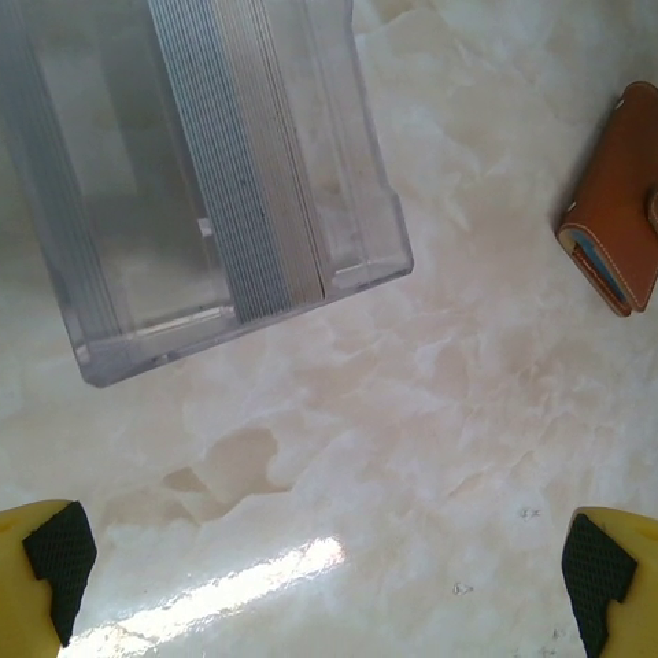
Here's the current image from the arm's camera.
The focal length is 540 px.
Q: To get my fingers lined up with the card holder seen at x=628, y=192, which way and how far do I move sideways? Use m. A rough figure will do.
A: 0.16 to the right
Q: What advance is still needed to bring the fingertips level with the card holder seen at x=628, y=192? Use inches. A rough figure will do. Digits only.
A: 8
